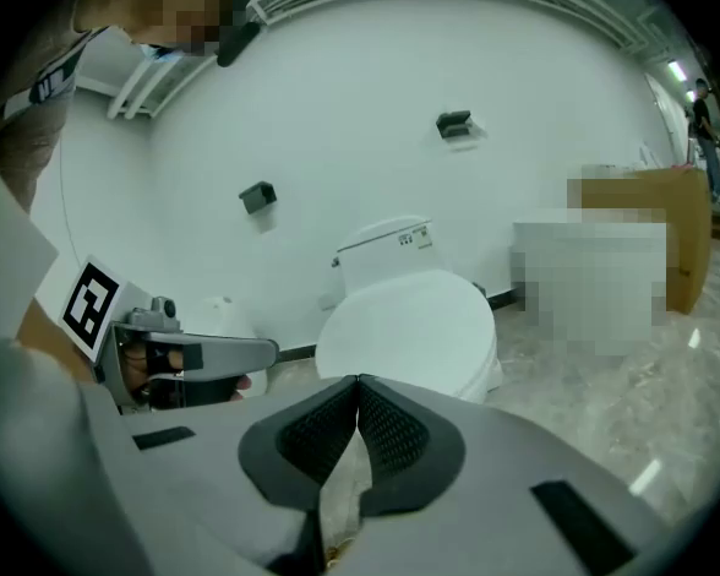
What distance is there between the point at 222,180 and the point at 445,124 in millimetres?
1372

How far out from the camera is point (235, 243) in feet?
3.42

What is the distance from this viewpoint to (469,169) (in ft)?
2.54

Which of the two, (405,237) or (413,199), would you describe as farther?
(413,199)

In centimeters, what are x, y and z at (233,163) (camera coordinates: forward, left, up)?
(89.8, 81.4, 78.6)

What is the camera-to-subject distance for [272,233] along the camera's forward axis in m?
1.00

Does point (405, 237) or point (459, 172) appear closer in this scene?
point (405, 237)

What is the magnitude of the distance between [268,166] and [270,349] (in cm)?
114.8

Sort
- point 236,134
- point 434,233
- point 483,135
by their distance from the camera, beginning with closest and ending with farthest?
point 434,233 → point 483,135 → point 236,134

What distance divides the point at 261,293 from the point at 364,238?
830 mm

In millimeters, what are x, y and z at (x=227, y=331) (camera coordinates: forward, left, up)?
(781, 647, -218)

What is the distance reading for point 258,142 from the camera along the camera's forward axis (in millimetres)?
849

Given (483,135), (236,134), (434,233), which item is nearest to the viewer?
(434,233)

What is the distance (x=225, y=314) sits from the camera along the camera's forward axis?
81.1 centimetres

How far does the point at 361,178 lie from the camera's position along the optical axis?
0.86 metres

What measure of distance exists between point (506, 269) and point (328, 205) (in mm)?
1058

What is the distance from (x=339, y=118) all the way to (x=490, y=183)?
886 mm

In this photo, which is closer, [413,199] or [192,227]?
[413,199]

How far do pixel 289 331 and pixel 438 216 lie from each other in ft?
3.70

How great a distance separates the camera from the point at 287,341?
118.8 centimetres

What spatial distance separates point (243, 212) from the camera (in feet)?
3.22

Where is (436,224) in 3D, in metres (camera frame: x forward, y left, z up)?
(0.881, -0.396, 0.323)

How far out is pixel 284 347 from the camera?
120.6 cm
